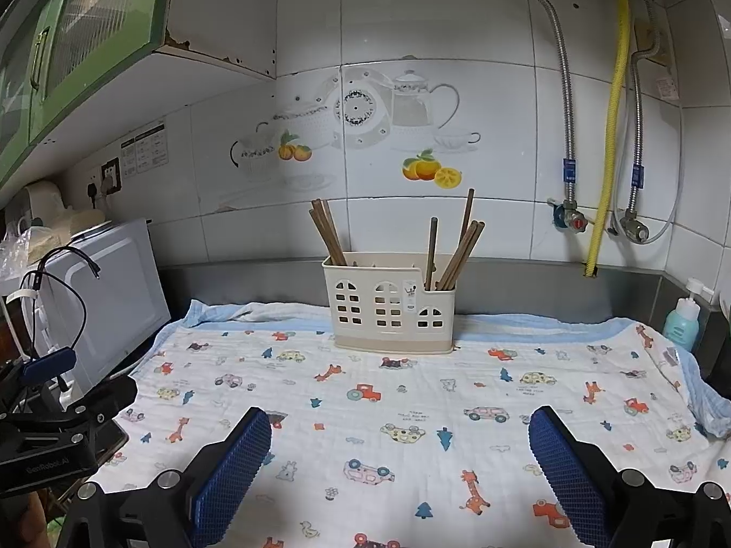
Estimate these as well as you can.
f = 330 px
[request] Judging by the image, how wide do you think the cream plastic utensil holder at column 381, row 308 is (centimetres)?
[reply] Roughly 18.8 cm.
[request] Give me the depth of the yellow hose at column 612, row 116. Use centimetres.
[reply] Roughly 37.1 cm from the viewpoint.
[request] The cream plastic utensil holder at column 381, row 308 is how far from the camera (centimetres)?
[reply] I'd estimate 48.8 cm.
